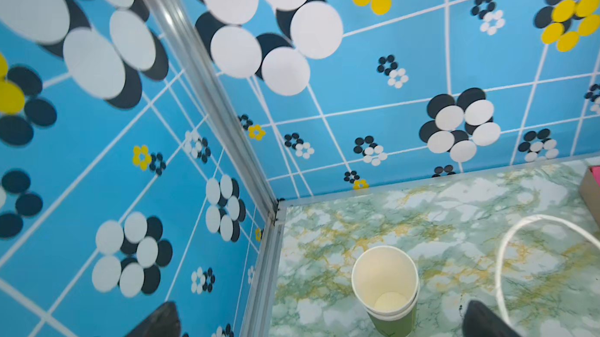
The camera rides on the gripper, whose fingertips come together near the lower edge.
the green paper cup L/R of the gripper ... right
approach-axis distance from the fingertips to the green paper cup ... 24.9 centimetres
